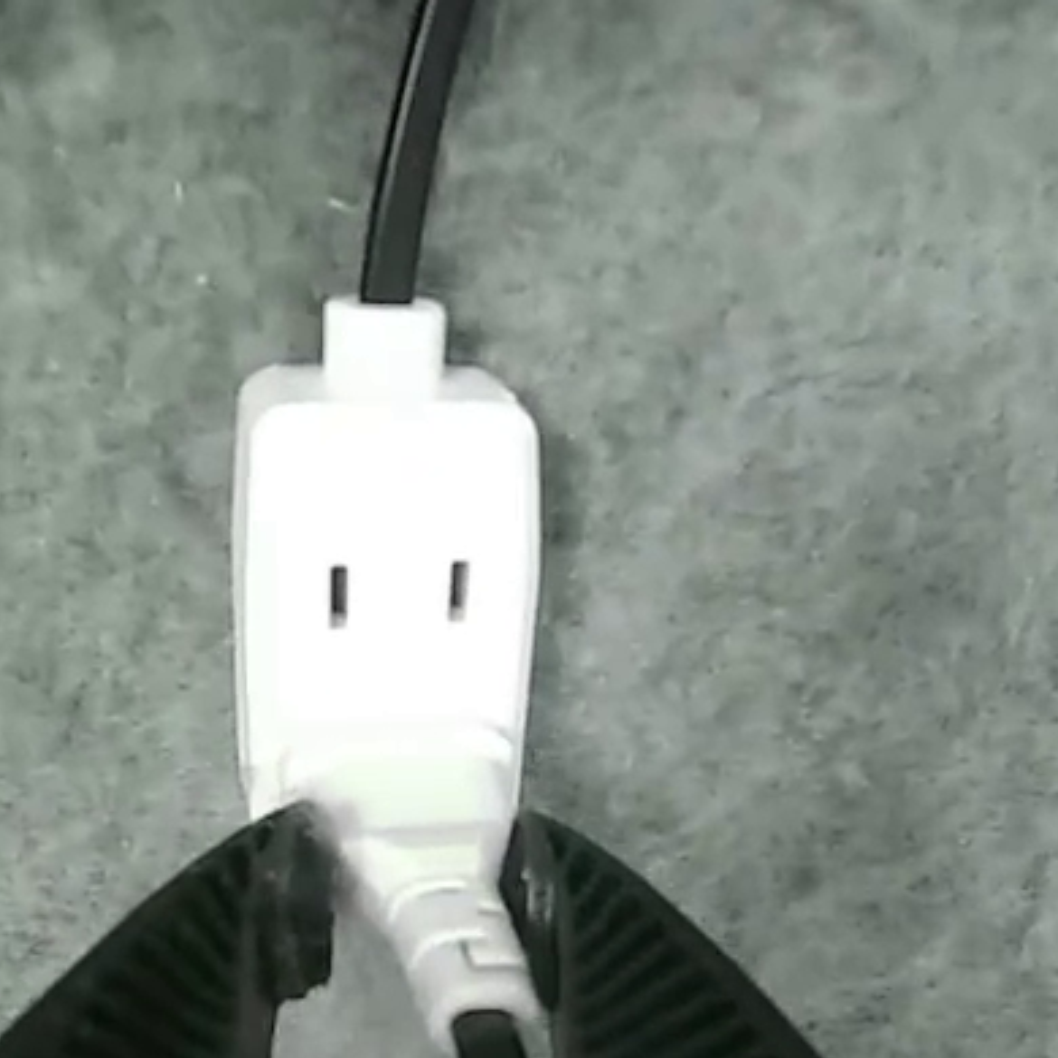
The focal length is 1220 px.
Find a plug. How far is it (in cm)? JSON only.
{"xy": [383, 543], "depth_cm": 13.2}
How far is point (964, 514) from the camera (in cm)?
14.3
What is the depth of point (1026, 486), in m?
0.143
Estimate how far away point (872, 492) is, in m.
0.142
